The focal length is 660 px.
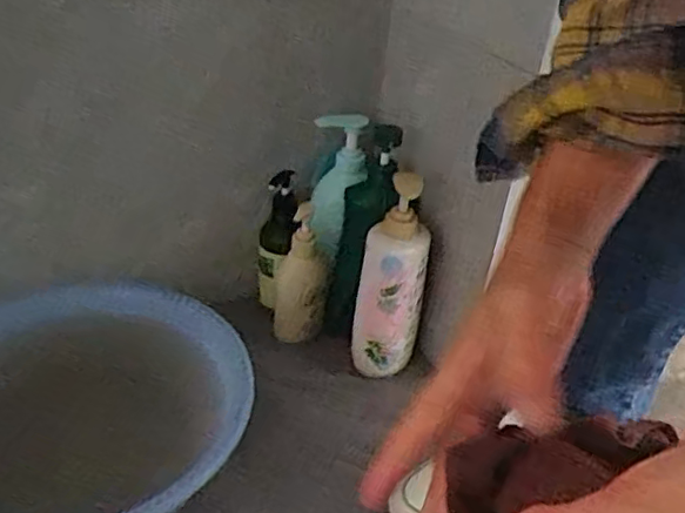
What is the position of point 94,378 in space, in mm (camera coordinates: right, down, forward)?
(-266, 131, 707)

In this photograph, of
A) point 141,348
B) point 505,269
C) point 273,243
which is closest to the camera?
point 505,269

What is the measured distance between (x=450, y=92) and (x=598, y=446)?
0.490 m

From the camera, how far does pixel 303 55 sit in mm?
788

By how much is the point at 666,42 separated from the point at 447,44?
0.423m

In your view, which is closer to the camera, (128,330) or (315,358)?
(128,330)

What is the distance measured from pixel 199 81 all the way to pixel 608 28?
0.487 metres

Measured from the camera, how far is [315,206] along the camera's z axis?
79.3cm

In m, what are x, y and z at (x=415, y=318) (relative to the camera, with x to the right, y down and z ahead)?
(0.087, 0.074, 0.786)

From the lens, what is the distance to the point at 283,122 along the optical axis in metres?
0.807

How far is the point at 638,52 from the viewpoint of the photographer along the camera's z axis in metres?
0.312

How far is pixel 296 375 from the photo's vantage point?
78.6 cm

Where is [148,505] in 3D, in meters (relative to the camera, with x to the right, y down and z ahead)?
(-0.153, 0.197, 0.519)

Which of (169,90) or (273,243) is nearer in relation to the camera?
(169,90)

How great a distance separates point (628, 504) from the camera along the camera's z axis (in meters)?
0.246

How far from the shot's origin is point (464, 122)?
71.3 cm

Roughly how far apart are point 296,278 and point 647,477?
58.8cm

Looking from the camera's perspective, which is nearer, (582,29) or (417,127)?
(582,29)

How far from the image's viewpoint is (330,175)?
831 millimetres

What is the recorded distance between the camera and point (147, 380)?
78.3 centimetres

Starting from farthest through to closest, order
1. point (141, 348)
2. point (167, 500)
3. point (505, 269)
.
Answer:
point (141, 348)
point (167, 500)
point (505, 269)

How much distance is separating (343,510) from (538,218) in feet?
1.376

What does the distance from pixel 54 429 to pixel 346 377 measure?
1.075ft
